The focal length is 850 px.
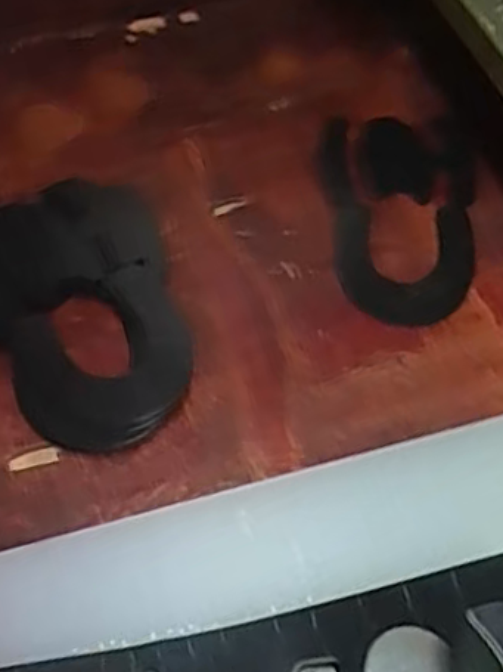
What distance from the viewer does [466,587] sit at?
0.360 m

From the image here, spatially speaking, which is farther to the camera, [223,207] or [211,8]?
[211,8]

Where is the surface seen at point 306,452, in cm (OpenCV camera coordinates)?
(3.0, 6.4, 46.9)

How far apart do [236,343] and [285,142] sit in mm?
175

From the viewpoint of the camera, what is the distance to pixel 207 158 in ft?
1.976

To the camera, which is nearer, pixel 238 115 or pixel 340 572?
pixel 340 572

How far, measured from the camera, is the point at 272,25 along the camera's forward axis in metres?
0.691

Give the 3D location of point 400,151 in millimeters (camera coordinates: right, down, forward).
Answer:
(105, -130, 597)

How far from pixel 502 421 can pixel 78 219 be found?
0.952 ft

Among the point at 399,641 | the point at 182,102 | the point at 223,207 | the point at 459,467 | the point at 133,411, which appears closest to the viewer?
the point at 399,641

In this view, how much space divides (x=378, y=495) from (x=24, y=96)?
1.355 ft

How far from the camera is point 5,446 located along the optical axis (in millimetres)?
476

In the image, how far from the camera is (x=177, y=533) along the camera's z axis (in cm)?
40.9

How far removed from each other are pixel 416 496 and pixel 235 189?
26.3 cm

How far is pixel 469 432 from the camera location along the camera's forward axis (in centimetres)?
43.8

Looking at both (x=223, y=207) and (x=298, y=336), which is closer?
(x=298, y=336)

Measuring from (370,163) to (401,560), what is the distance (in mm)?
300

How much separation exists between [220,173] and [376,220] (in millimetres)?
114

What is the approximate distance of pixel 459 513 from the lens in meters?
0.408

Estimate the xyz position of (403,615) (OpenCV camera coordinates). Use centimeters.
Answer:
(6.6, 12.1, 36.5)

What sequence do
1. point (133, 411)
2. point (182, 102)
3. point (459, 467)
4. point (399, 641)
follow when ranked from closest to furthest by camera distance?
point (399, 641), point (459, 467), point (133, 411), point (182, 102)

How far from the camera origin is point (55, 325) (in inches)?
20.40

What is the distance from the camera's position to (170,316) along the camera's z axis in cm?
52.3
